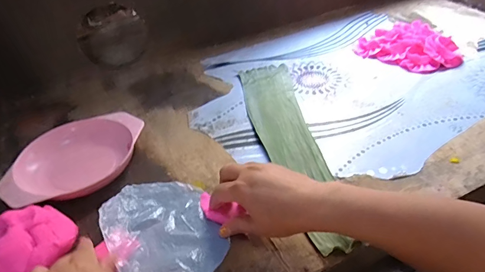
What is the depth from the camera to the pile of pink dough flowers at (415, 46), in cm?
63.5
